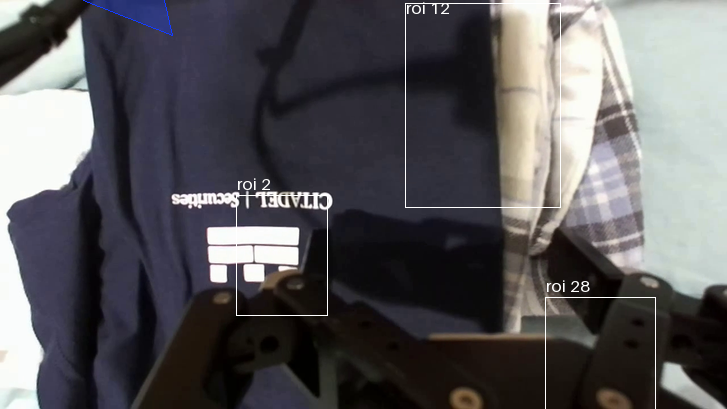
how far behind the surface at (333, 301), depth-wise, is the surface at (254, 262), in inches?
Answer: It's 3.7 in deeper.
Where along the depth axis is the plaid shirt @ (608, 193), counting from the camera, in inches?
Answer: 7.0 in, roughly.
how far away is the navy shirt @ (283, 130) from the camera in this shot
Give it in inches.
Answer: I'd say 7.8 in.
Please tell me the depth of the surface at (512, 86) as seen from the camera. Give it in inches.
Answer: About 6.5 in from the camera.
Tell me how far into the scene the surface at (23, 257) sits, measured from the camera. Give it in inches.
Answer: The surface at (23, 257) sits about 8.9 in away.
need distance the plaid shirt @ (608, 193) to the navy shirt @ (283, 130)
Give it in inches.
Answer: roughly 5.8 in
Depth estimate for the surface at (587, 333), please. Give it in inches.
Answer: About 7.8 in from the camera.
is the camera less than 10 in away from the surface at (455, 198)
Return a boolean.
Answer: true
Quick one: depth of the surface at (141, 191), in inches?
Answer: Roughly 8.4 in.
